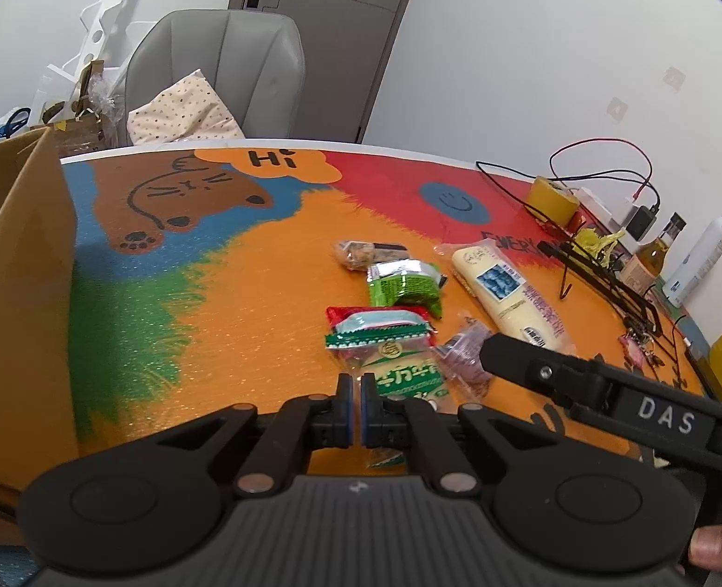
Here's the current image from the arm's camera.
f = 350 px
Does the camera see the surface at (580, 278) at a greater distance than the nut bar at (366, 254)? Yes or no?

yes

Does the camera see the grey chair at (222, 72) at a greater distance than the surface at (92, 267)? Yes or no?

yes

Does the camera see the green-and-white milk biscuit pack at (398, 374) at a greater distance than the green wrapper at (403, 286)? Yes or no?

no

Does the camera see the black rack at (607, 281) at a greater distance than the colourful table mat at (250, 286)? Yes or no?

yes

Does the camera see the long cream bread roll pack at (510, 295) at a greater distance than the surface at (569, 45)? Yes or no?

no

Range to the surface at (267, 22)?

From the lens, the surface at (267, 22) is about 68.9 cm away.

